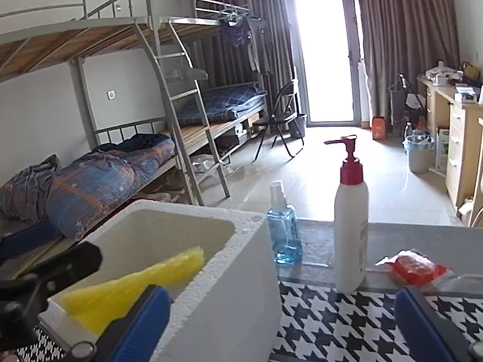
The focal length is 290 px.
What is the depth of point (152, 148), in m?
1.765
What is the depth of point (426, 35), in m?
2.679
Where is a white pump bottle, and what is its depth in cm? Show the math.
Position in the image: (351, 230)
Opposite edges: (333, 215), (368, 213)
Size in pixels = √((368 - 333)² + (215 - 213)²) = 35 px
True size ≈ 3.9 cm
Distance from the camera = focal length × true size / size in pixels = 290 × 3.9 / 35 = 32.3 cm
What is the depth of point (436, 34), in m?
2.648
